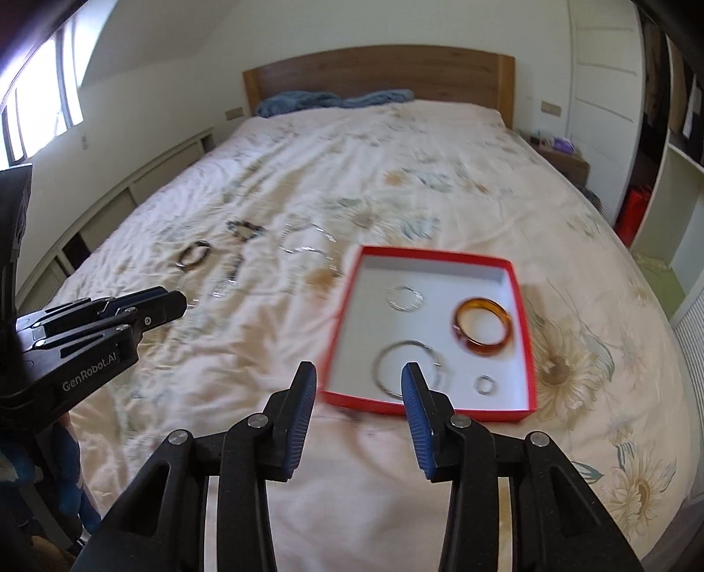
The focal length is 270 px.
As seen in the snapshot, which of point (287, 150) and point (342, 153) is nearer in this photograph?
point (342, 153)

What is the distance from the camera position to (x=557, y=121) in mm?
1223

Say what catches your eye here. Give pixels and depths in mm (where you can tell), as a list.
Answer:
- twisted silver ring bracelet (405,298)
- amber bangle (482,332)
- dark bangle (194,255)
- low cabinet (145,176): 1235 mm
- red box (526,335): 250 mm
- silver bangle (387,370)

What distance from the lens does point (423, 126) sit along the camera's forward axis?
39.42 inches

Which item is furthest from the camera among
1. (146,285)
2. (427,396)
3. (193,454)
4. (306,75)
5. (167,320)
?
(306,75)

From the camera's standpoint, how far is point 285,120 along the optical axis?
4.032 ft

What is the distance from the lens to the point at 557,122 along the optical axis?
1228 mm

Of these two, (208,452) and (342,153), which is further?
(342,153)

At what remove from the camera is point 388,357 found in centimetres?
28.8

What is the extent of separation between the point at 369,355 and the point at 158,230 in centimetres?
68.7

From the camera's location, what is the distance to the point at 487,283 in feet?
1.115

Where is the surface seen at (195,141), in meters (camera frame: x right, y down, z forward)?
(-1.294, -1.260, 1.584)

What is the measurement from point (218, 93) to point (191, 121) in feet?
1.047

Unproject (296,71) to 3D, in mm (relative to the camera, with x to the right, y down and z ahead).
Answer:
(-422, -1545, 1316)

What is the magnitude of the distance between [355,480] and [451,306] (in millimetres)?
228

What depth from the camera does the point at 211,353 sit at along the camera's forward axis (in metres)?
0.308

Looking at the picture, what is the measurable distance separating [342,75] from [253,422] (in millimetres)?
1940

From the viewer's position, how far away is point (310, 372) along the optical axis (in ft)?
0.367
